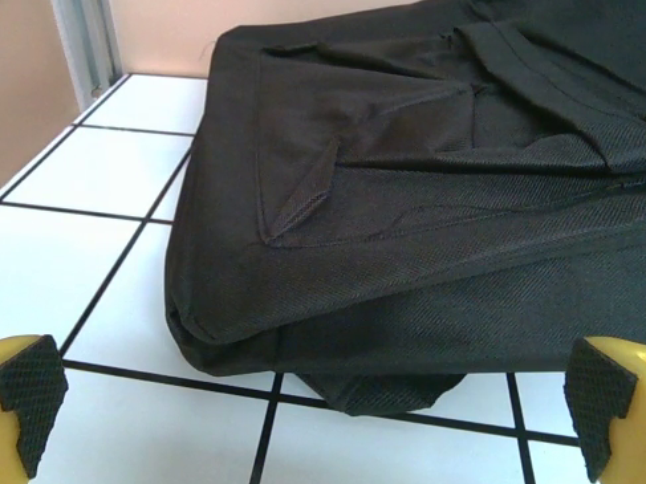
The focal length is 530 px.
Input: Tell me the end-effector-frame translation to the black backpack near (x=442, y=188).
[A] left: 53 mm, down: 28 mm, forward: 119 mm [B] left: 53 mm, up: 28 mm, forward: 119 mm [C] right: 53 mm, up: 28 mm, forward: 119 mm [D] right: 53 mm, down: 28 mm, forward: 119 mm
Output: [D] right: 53 mm, down: 28 mm, forward: 119 mm
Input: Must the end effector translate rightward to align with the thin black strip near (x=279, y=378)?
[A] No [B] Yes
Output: [A] No
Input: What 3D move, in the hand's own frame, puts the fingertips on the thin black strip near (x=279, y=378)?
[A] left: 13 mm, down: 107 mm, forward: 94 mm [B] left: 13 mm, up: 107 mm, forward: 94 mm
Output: [A] left: 13 mm, down: 107 mm, forward: 94 mm
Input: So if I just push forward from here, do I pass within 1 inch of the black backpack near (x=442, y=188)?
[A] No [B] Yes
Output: [A] No
